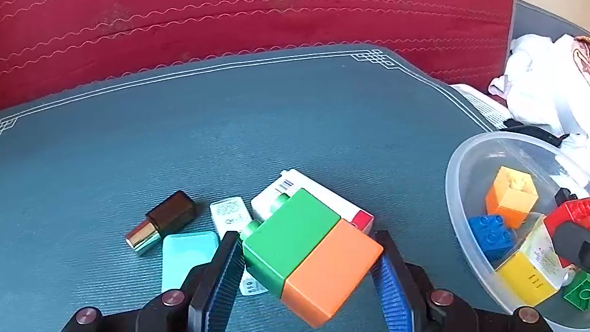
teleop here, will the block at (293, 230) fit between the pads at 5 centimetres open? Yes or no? yes
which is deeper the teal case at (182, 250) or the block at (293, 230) the teal case
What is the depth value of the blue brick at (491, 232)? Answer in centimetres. around 20.1 centimetres
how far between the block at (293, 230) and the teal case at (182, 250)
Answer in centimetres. around 12.1 centimetres
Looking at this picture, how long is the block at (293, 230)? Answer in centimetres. around 3.8 centimetres
